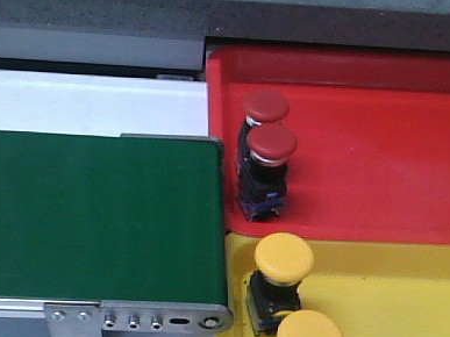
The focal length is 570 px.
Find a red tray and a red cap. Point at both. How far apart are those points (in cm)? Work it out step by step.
Red tray: pixel (426, 149), depth: about 53.8 cm
Red cap: pixel (265, 107), depth: about 44.6 cm
Gap in the image plane: about 16.4 cm
Depth gap = 53.8 - 44.6 = 9.2 cm
Total distance = sqrt(gap in the image plane^2 + depth gap^2) = sqrt(16.4^2 + 9.2^2) = 18.8 cm
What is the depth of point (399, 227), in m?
0.473
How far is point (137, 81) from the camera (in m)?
0.592
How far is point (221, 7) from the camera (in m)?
0.526
